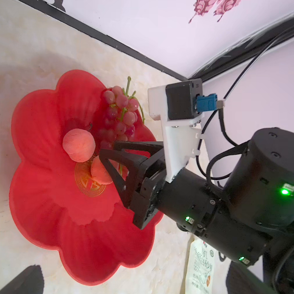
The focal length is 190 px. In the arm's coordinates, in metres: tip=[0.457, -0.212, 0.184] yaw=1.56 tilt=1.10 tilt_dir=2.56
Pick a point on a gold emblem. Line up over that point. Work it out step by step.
Gold emblem: at (85, 185)
Spot straight below the gripper: (11, 263)
Offset right in the image ≈ 0.078 m
Offset up in the image ≈ 0.094 m
Image right, in the arm's axes = (cos(yaw), sin(yaw)) = (cos(1.56), sin(1.56)) = (0.011, 1.000)
Image up, in the arm's axes = (-sin(yaw), cos(yaw)) = (-1.000, 0.011)
Move = offset right * image right + offset up * image up = 0.078 * (0.011, 1.000) + 0.094 * (-1.000, 0.011) = (-0.093, 0.079) m
New position = tip + move = (0.457, -0.212) + (-0.093, 0.079) = (0.364, -0.133) m
Length of the move = sqrt((-0.093)^2 + 0.079^2) = 0.122 m
Lined up to begin with (within 0.02 m)? 0.122 >= 0.02, so no
